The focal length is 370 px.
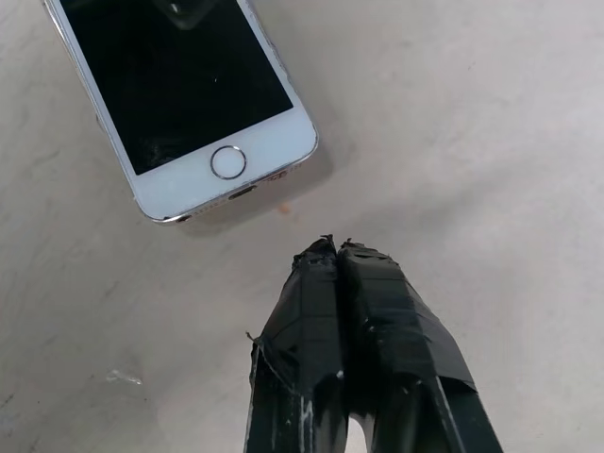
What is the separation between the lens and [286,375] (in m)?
0.056

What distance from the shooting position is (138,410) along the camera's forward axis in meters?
0.112

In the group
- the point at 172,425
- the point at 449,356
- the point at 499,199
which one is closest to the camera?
the point at 449,356

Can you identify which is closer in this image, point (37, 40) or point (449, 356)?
point (449, 356)

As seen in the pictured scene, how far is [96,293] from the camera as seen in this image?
115 millimetres

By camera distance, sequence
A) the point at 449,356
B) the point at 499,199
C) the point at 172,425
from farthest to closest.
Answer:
the point at 499,199 > the point at 172,425 > the point at 449,356

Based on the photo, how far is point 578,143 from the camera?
142mm

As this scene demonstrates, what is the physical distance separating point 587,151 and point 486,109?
1.67 inches

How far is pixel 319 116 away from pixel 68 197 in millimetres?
87

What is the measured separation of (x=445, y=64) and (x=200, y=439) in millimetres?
155

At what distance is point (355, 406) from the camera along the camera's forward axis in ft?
0.218

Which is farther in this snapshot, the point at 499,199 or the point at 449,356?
the point at 499,199

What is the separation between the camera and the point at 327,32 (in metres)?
0.135

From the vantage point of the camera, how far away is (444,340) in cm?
6.3

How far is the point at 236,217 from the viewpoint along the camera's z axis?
123 mm

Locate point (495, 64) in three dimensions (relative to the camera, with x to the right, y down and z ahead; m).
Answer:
(0.076, -0.061, 0.143)

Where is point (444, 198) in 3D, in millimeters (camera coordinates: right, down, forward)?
(52, -9, 133)

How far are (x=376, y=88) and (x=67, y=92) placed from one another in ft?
0.344

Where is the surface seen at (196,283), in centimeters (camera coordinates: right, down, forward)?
(-3.3, 1.9, 11.9)

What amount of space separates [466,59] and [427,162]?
0.045 meters

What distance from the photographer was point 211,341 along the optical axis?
0.117 m

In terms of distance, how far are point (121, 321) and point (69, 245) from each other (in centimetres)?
2.9
